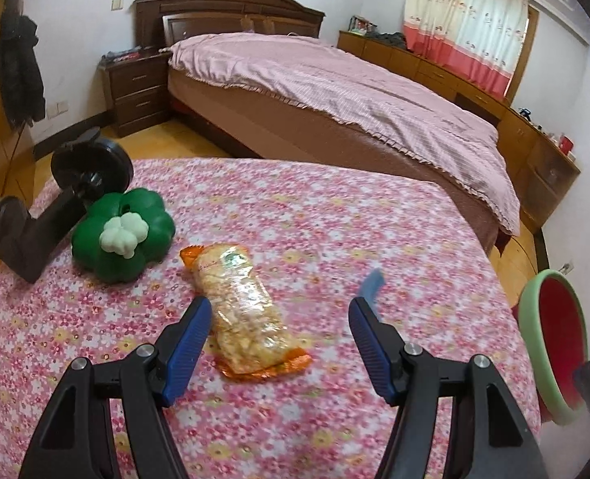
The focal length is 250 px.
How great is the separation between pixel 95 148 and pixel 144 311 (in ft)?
0.497

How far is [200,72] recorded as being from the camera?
3.388 ft

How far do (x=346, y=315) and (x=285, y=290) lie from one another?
0.156ft

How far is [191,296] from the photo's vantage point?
0.161m

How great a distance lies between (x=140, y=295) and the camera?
0.500 ft

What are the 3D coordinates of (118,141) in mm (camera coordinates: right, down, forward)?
(-1133, -634, 1228)

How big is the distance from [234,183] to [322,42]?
8.699 ft

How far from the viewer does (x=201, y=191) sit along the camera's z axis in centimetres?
23.4

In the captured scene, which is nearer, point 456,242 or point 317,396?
point 317,396

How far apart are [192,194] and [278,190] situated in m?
0.087

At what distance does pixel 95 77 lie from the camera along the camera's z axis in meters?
1.012

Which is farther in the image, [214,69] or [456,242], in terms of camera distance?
[214,69]

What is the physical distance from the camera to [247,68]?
948 mm

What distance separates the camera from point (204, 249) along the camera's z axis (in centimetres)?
16.8

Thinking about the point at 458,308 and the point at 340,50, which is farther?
the point at 340,50

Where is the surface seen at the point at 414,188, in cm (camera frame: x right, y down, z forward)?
(16.6, -7.0, 31.5)

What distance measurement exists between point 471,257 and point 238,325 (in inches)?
10.40

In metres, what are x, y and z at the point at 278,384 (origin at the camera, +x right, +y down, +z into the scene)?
(-0.009, 0.088, 0.134)

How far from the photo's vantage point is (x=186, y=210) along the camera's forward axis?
21.4cm

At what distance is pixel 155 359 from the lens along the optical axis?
0.068 meters

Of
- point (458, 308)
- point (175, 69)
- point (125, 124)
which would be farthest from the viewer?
point (125, 124)

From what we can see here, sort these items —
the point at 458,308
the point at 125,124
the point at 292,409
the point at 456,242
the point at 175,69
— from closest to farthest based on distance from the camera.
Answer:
the point at 292,409 < the point at 458,308 < the point at 456,242 < the point at 175,69 < the point at 125,124

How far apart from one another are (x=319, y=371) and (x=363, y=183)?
220mm
